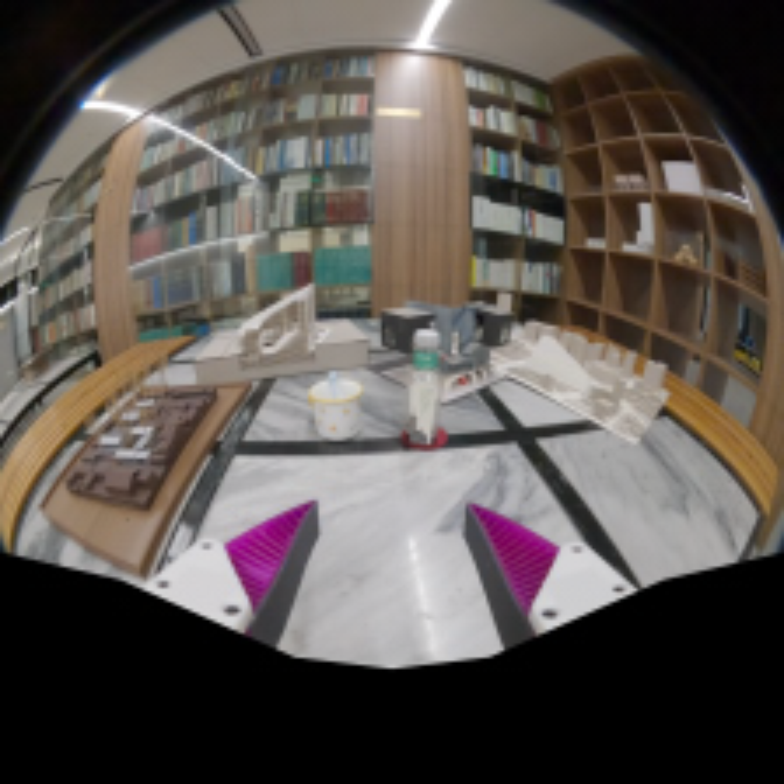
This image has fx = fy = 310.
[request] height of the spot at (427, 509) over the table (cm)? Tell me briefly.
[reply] Measured up from the table, the spot at (427, 509) is at 0.0 cm.
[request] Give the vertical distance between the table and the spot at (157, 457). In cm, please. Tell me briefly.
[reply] Measured up from the table, the spot at (157, 457) is at 4.6 cm.
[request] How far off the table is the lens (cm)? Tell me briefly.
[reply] The lens's height over the table is 33.2 cm.
